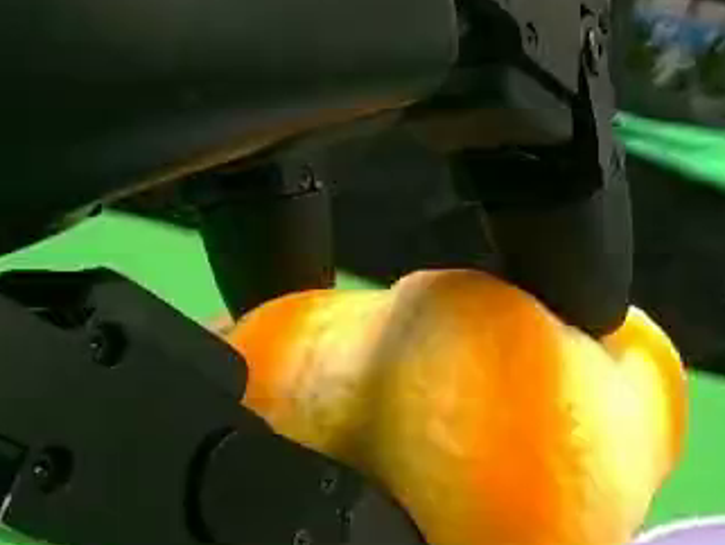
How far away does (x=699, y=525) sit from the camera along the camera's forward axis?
237 mm

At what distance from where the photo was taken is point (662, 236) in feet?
2.624

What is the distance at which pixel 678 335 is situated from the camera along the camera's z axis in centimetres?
81.3

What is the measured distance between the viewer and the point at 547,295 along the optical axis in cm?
14.0

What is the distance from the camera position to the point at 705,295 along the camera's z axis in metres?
0.798

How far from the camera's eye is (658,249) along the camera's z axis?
80.4cm
